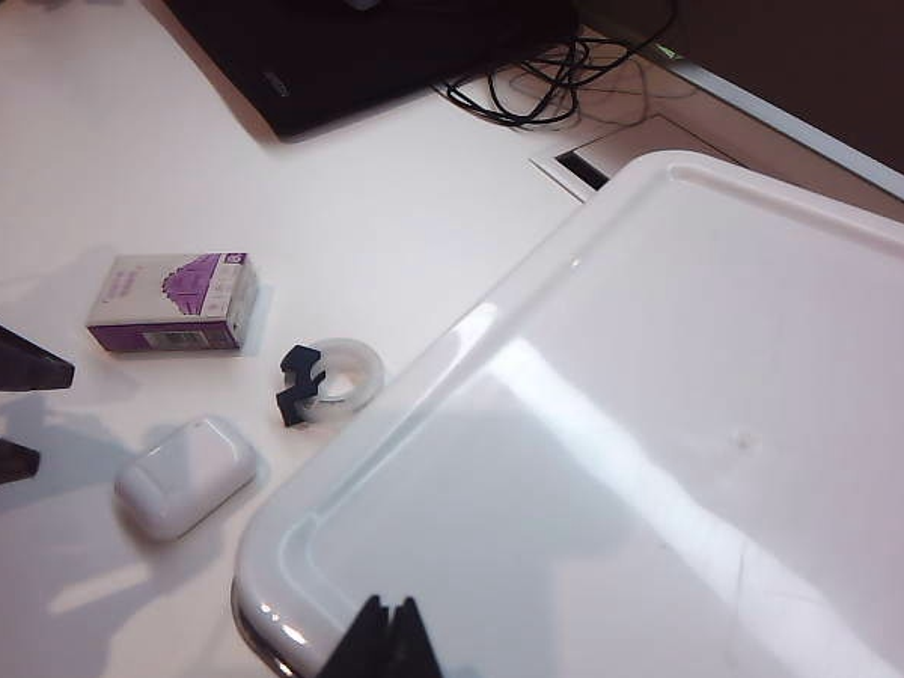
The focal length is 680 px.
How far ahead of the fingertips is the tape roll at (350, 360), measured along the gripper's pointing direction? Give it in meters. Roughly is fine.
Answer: 0.24 m
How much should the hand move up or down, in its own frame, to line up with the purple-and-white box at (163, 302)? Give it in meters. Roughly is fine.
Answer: 0.08 m down
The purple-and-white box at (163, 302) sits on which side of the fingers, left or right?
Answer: left
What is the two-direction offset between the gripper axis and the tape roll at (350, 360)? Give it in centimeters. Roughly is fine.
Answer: 5 cm to the left, 10 cm down
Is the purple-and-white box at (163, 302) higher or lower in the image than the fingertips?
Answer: higher
